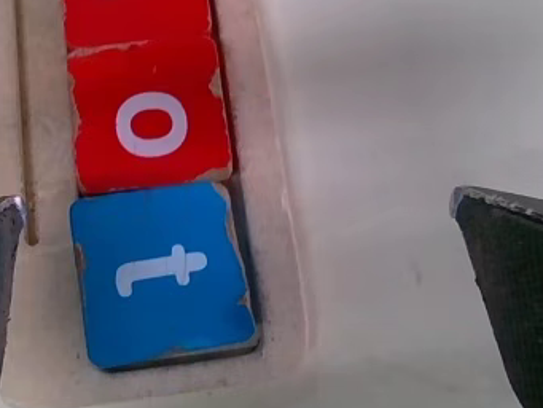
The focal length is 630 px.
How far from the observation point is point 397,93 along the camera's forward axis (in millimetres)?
145

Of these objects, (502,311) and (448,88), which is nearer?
(502,311)

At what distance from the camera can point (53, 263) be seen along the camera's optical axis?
0.123 meters

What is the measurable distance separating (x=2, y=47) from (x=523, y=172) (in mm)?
119

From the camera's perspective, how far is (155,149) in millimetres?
120

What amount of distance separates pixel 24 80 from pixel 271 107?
0.180 ft

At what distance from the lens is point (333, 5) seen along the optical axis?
0.148 meters

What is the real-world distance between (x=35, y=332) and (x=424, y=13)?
11.2 cm

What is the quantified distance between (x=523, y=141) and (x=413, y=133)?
25mm

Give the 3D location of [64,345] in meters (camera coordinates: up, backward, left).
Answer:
(-0.027, -0.119, 0.040)

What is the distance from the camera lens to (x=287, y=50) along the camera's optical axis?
0.144 meters

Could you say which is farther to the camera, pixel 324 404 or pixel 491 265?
pixel 324 404

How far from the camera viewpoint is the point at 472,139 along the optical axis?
0.145 m

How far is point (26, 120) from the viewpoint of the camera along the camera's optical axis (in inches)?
5.10

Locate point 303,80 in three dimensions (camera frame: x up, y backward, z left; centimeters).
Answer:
(2.8, -14.3, -0.7)

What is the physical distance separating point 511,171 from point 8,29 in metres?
0.116

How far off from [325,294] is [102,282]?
1.81 inches

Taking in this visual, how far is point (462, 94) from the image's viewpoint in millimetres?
147

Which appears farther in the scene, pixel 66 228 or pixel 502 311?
pixel 66 228

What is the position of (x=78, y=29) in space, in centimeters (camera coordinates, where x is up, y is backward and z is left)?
(3.6, -12.4, 4.0)

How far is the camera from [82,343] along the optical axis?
120 millimetres
